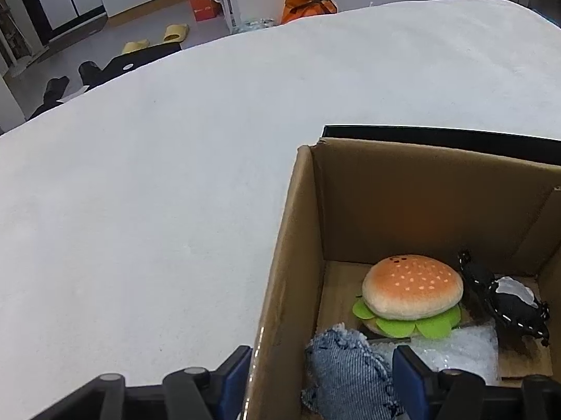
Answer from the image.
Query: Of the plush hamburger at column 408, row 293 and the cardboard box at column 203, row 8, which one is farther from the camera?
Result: cardboard box
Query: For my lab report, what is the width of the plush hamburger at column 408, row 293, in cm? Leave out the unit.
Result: 4.8
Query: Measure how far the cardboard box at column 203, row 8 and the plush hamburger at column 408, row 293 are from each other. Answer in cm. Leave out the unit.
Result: 196.7
